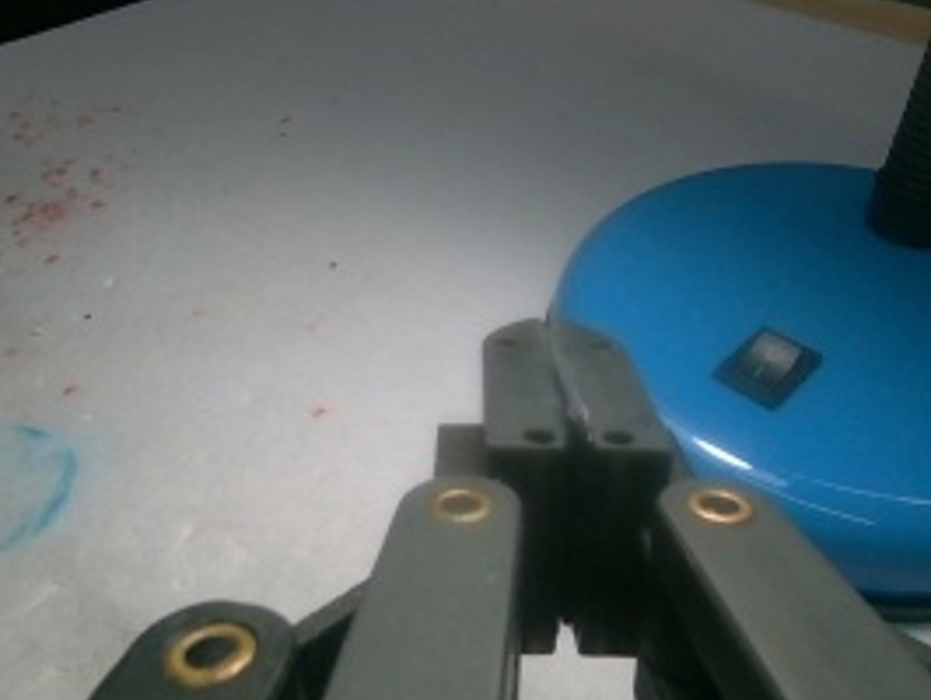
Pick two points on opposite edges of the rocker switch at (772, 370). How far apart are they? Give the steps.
Real size ≈ 1.5 cm
Edge pixels: (745, 343), (792, 390)
Size in the image = √((792 − 745)² + (390 − 343)²) = 66 px
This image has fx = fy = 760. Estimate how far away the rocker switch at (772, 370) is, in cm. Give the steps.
Depth = focal length × real size ÷ size in the image = 760 × 1.5 ÷ 66 = 17.3 cm
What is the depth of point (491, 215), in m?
0.262
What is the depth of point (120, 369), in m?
0.215
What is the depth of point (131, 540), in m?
0.174
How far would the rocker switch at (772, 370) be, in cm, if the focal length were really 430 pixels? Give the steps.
Depth = focal length × real size ÷ size in the image = 430 × 1.5 ÷ 66 = 9.8 cm
